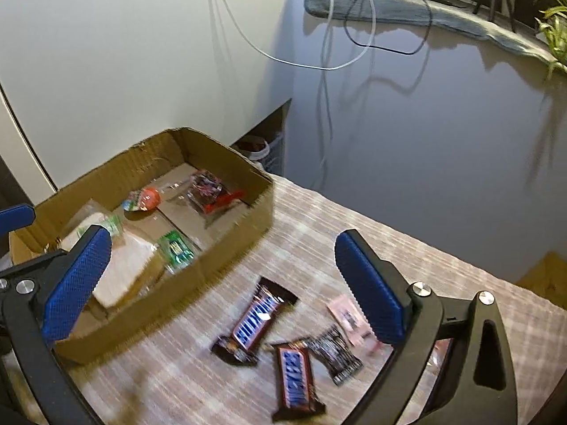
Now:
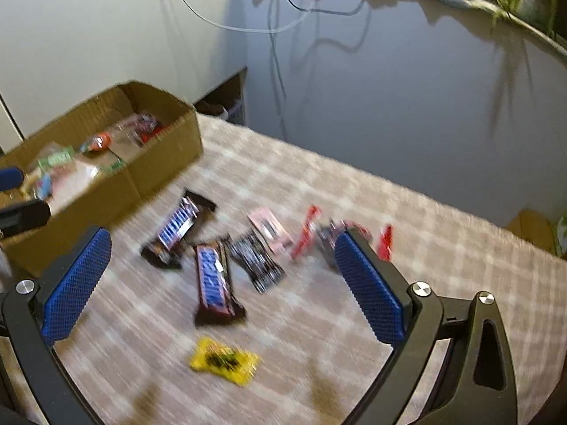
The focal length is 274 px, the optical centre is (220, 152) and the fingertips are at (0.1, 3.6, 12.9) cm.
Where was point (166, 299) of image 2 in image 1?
[239, 395]
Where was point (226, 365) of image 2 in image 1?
out of view
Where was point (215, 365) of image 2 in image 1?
out of view
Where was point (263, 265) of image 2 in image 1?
[344, 360]
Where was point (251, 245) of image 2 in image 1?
[333, 341]
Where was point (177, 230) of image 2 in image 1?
[255, 327]
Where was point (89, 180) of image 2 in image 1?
[144, 263]
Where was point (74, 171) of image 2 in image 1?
[122, 244]
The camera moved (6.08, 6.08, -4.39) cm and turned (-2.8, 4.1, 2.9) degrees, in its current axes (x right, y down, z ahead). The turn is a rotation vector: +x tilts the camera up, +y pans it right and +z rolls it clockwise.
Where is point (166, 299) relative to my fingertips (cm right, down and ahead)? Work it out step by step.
Same point in image 1: (239, 395)
Lens distortion: too large to triangulate
Depth by eye ≈ 20.7 cm
Right of the camera ≈ -4.7 cm
Down from the camera ≈ 12.6 cm
Offset = (right, down, depth) - fingertips = (-4.7, 12.6, 20.7) - (0.1, 3.6, 12.9) = (-4.8, 9.0, 7.8) cm
Is that point where the fingertips would close? no
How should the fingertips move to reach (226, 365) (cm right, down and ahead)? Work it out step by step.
Same point in image 1: out of view, so can't triangulate
Depth by eye ≈ 15.4 cm
Right of the camera ≈ 0.4 cm
Down from the camera ≈ 15.5 cm
Offset = (right, down, depth) - fingertips = (0.4, 15.5, 15.4) - (0.1, 3.6, 12.9) = (0.3, 11.9, 2.5) cm
Is that point where the fingertips would close? no
